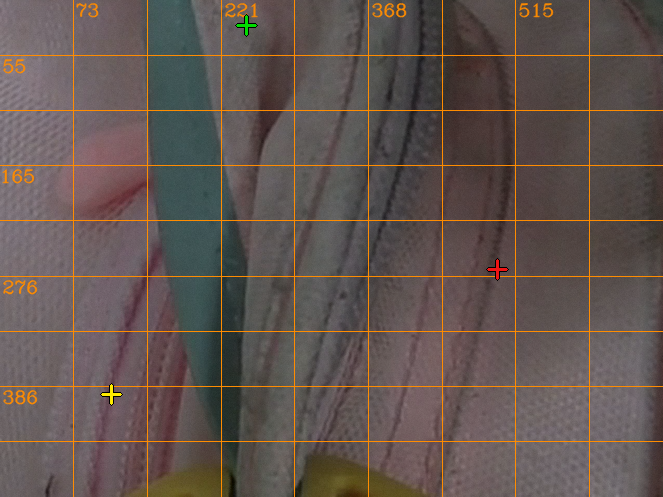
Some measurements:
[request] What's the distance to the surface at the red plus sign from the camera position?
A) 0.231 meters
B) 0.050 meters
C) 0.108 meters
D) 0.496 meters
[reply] C
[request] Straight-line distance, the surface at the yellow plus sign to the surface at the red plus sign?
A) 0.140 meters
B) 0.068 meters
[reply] B
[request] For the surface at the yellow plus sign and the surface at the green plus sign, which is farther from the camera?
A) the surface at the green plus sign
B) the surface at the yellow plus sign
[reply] B
